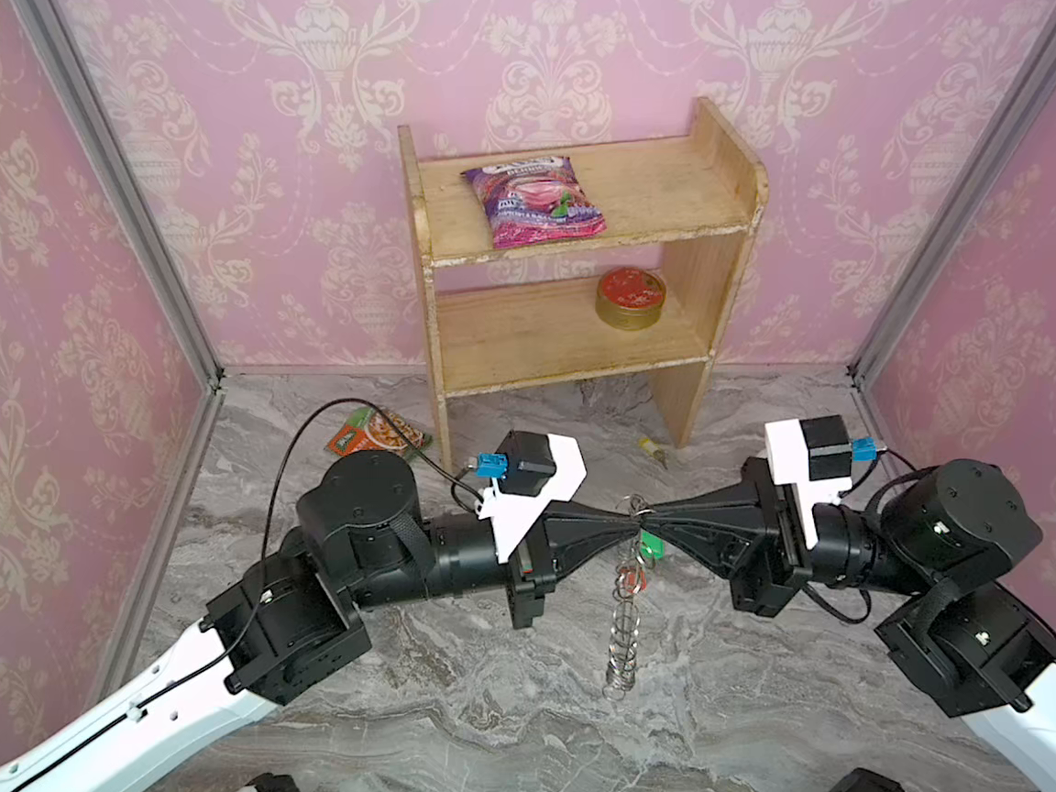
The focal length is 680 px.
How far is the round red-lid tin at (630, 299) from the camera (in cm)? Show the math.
True span ≈ 9.8 cm
Endpoints: (598, 288), (662, 310)
Span in pixels = √((662 - 598)² + (310 - 288)²) = 68 px
Depth = focal length · true span / span in pixels = 680 · 9.8 / 68 = 98.0 cm
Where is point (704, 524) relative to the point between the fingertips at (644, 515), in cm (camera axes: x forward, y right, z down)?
-1.7, 3.8, 0.4
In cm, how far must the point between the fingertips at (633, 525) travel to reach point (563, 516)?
6.0
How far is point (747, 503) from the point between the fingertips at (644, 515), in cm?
7.1
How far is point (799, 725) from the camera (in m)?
0.838
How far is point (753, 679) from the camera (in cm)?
87.3
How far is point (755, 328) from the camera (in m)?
1.211
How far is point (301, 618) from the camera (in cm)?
42.9
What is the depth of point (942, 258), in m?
1.052
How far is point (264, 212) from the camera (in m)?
1.032
